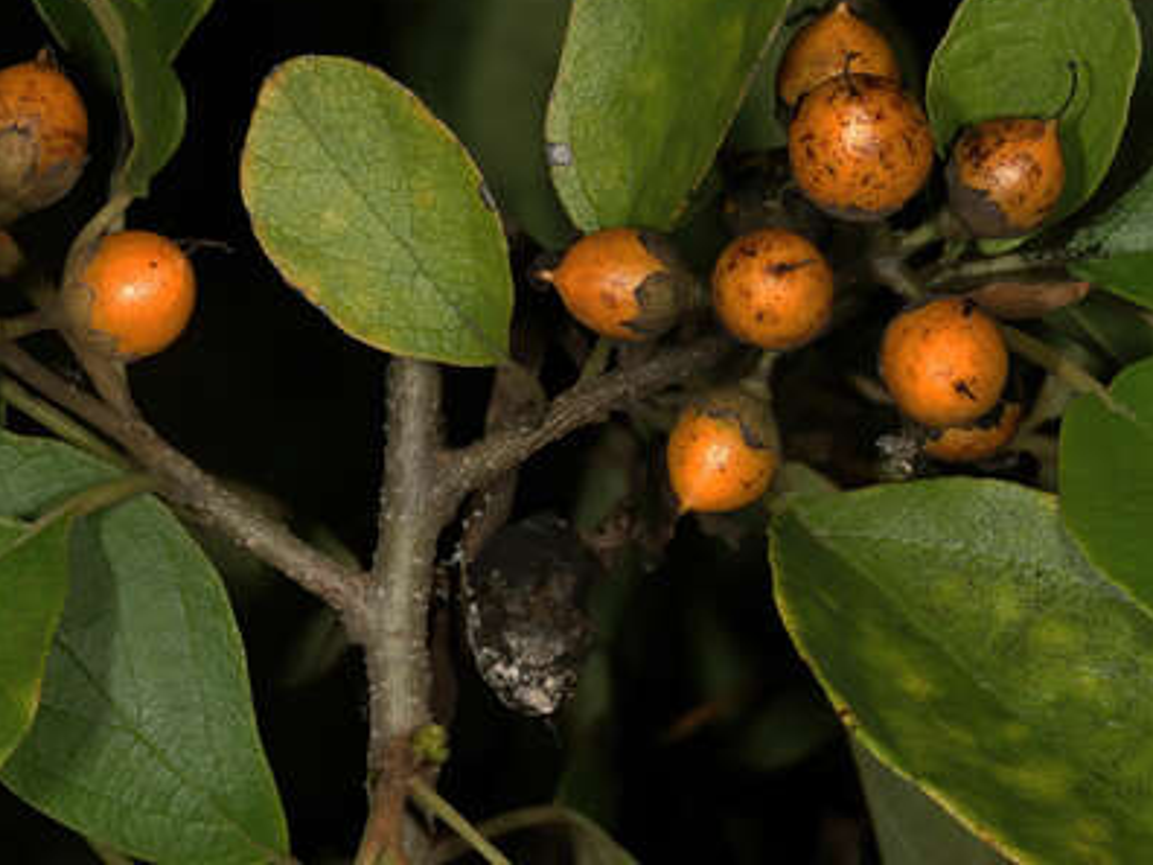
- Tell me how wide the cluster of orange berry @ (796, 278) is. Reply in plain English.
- I'd estimate 1.4 inches.
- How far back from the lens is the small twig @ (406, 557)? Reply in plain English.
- Roughly 9.2 inches.
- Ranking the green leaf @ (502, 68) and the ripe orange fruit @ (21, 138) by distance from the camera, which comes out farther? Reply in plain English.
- The green leaf is deeper.
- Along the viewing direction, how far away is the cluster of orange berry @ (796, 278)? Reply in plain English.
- Its depth is about 8.7 inches.
